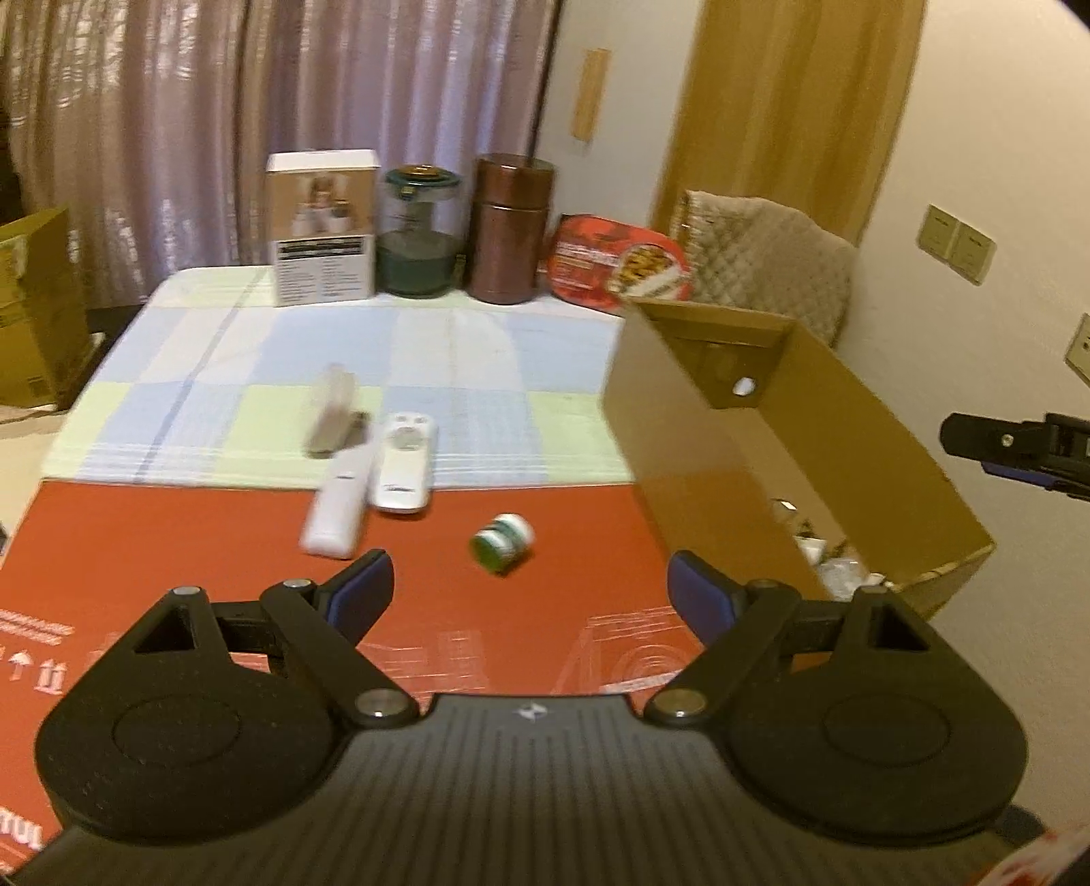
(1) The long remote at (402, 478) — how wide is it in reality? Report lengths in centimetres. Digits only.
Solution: 4.2
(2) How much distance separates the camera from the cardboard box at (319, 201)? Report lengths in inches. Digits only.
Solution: 20.6
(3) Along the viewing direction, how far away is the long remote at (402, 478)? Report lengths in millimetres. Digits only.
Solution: 397
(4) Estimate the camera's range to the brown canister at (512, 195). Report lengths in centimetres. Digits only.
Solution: 59.7
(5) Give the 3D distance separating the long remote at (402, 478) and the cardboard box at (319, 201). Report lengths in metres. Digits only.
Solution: 0.367
